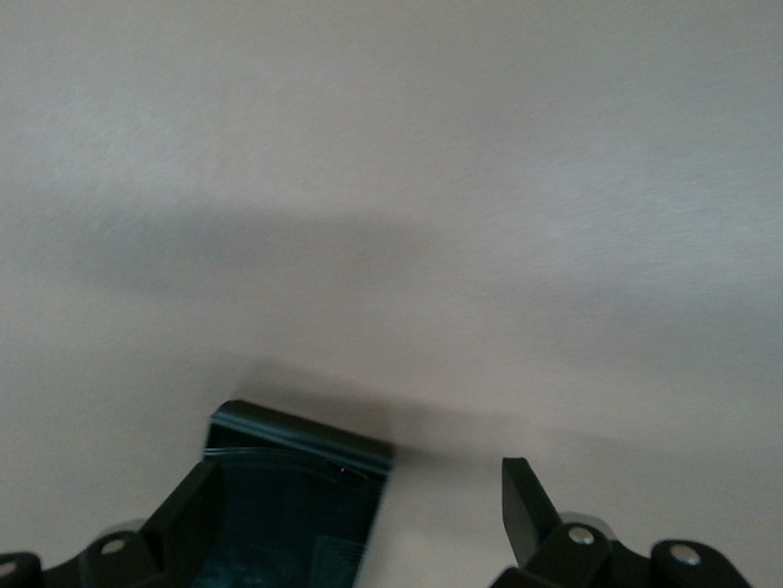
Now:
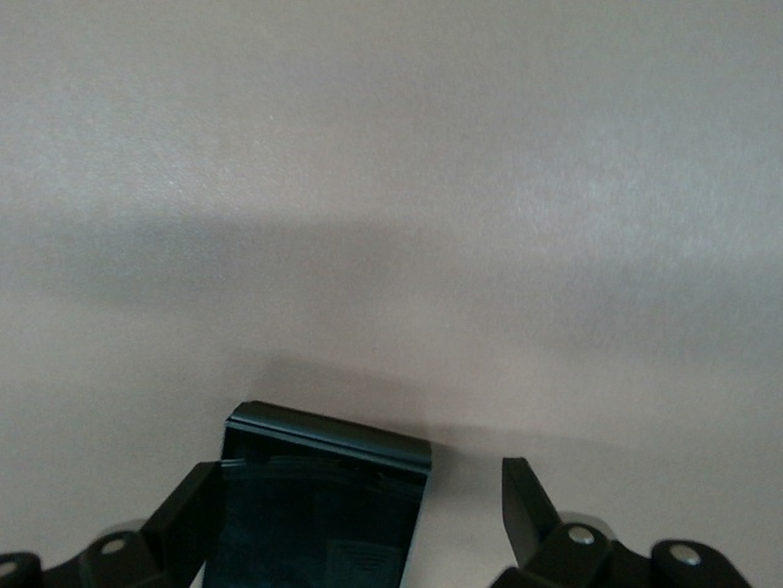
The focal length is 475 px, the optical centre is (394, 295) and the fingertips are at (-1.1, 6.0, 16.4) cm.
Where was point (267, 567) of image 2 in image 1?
[241, 551]
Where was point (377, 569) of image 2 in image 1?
[338, 558]
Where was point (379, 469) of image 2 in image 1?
[346, 467]
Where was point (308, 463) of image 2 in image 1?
[281, 455]
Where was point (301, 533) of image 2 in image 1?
[271, 521]
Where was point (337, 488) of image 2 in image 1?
[305, 482]
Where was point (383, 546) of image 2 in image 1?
[345, 541]
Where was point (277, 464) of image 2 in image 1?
[252, 455]
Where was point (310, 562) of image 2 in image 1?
[281, 547]
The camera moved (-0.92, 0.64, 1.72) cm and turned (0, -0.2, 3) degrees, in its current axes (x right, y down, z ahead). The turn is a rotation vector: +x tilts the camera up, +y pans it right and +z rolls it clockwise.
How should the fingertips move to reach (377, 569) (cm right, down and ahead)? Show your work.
In image 1: (338, 558)
Lens distortion: small
With the camera's turn undone = (338, 558) rotated by (0, 0.2, -3) degrees = (354, 560)
Parallax in x = 354 - 377 = -23 px
Pixels from centre = 354 - 394 = -40 px
Depth = (focal length * move right - pixels from centre * move ahead) / parallax = (475 * (-0.92) - (-40) * 1.72) / (-23) = (-437 - (-68.8)) / (-23) = -368.2 / (-23) = 16.0 cm
Right of the camera = (x - centre x) * depth / focal length = (377 - 394) * 16.0 / 475 = -0.6 cm
Down from the camera = (y - centre y) * depth / focal length = (569 - 295) * 16.0 / 475 = 9.2 cm
From the fingertips = (right, down, depth) - fingertips = (-0.6, 9.2, 16.0) - (-1.1, 6.0, 16.4) = (0.5, 3.2, -0.4) cm
Would the fingertips close on that exact spot? no
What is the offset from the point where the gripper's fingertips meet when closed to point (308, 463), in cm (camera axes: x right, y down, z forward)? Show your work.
In image 1: (281, 455)
Lens distortion: small
With the camera's turn undone = (281, 455) rotated by (0, 0.2, -3) degrees = (291, 461)
Parallax in x = 291 - 308 = -17 px
Pixels from centre = 291 - 394 = -103 px
Depth = (focal length * move right - pixels from centre * move ahead) / parallax = (475 * (-0.92) - (-103) * 1.72) / (-17) = (-437 - (-177.16)) / (-17) = -259.84 / (-17) = 15.3 cm
Right of the camera = (x - centre x) * depth / focal length = (308 - 394) * 15.3 / 475 = -2.8 cm
Down from the camera = (y - centre y) * depth / focal length = (463 - 295) * 15.3 / 475 = 5.4 cm
From the fingertips = (right, down, depth) - fingertips = (-2.8, 5.4, 15.3) - (-1.1, 6.0, 16.4) = (-1.7, -0.6, -1.1) cm
Would the fingertips close on that exact spot? yes
